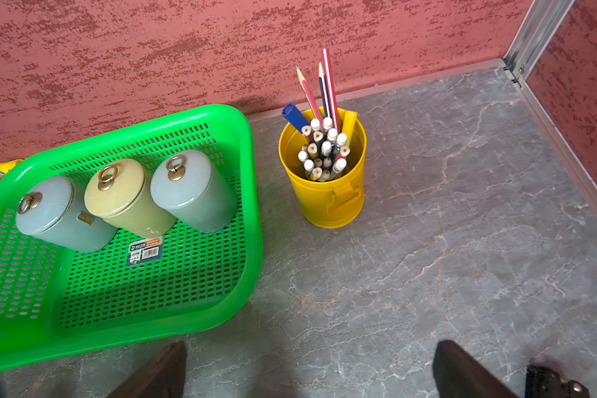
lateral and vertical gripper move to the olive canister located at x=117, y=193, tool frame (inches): left by 9.2, down by 1.6
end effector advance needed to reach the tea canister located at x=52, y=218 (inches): 8.9
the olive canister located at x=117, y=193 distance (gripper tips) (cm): 33.2
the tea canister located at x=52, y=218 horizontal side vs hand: left
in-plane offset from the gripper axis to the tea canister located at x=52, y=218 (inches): left by 12.7, down by 2.7
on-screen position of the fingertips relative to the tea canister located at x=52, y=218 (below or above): below
